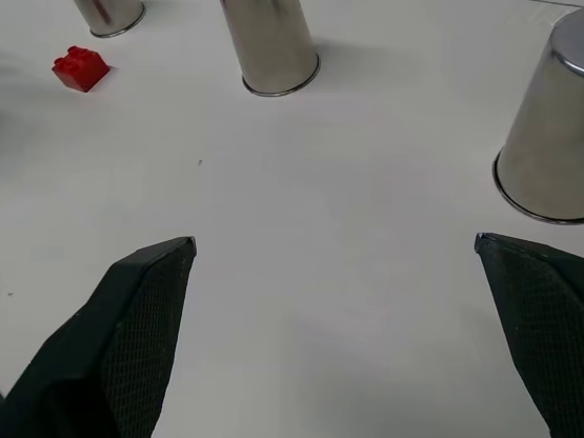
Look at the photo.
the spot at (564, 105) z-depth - 0.162 m
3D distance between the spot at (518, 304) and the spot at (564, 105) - 0.117 m
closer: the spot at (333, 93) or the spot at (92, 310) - the spot at (92, 310)
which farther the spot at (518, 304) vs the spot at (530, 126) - the spot at (530, 126)
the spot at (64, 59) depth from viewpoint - 0.349 m
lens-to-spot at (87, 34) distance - 0.400 m
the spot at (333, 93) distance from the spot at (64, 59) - 0.236 m
